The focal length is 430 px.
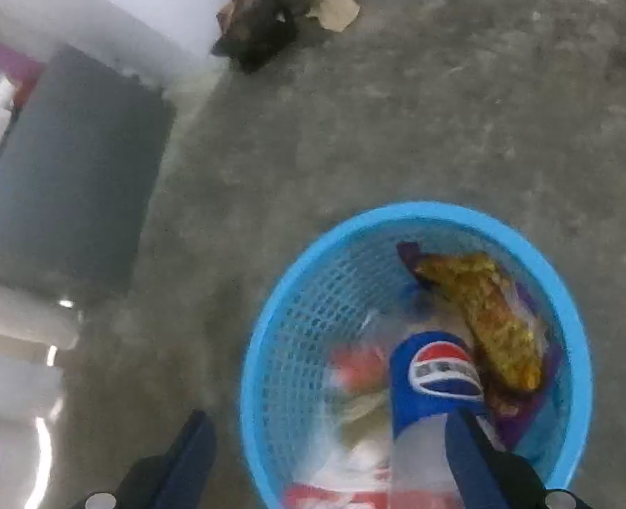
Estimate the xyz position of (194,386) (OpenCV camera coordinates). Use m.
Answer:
(-0.194, 0.206, 0.651)

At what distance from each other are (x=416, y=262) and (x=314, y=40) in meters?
0.664

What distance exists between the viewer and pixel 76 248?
0.833 metres

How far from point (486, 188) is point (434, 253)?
228mm

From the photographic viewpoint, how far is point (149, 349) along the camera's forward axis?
2.526 feet

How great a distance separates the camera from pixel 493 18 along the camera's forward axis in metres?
0.529

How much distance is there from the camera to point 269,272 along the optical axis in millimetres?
624

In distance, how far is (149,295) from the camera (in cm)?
83.1

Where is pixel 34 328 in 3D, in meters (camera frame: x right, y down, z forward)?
(-0.771, 0.174, 0.999)

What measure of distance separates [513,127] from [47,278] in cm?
92.6

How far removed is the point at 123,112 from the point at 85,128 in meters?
0.114

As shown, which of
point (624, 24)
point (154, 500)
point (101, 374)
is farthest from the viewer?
point (101, 374)

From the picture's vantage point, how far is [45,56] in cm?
82.4

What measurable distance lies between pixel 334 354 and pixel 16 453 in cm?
115.4

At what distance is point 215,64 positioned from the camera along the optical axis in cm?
100.1

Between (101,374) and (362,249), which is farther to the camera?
(101,374)

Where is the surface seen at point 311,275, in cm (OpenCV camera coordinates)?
(-0.1, 1.4, 29.9)

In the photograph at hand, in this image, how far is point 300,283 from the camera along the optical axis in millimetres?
299

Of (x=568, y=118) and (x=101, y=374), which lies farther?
(x=101, y=374)

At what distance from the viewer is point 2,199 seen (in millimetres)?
708

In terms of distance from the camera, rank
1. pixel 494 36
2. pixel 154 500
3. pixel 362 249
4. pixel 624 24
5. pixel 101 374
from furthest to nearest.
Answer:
1. pixel 101 374
2. pixel 494 36
3. pixel 624 24
4. pixel 362 249
5. pixel 154 500

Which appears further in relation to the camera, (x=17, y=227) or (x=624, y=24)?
(x=17, y=227)

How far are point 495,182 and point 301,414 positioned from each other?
324 mm
